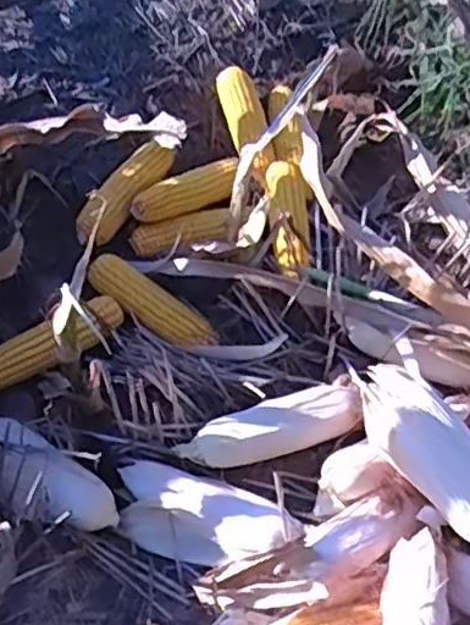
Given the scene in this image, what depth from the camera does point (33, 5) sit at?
116.9 centimetres

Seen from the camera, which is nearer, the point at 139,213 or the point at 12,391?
the point at 12,391

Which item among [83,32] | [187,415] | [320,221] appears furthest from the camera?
[83,32]

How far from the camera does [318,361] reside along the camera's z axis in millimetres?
889

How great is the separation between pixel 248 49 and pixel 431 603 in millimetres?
832

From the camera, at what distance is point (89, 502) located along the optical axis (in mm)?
771

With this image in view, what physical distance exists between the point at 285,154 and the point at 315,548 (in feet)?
1.834

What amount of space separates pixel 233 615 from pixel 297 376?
0.297 metres

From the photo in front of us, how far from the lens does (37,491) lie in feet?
2.445

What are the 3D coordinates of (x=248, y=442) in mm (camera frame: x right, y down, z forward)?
(15, 143, 791)

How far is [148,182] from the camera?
0.986m

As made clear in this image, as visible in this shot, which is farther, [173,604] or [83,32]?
[83,32]

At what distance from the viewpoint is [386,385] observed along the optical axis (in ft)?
2.575

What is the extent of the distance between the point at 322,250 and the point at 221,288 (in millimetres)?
150

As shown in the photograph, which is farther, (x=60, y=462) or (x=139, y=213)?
(x=139, y=213)

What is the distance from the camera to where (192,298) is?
3.110 ft

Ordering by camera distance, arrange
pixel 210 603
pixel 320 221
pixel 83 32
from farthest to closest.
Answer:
pixel 83 32 → pixel 320 221 → pixel 210 603

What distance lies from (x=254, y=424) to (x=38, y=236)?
40.4 cm

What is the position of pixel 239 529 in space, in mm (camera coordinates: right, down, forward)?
(5, 230, 756)

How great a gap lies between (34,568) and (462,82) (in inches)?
35.34

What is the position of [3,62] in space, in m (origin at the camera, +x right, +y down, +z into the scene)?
(-0.330, -0.353, 1.052)

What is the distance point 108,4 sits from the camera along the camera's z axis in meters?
1.146

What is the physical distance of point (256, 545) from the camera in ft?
2.447
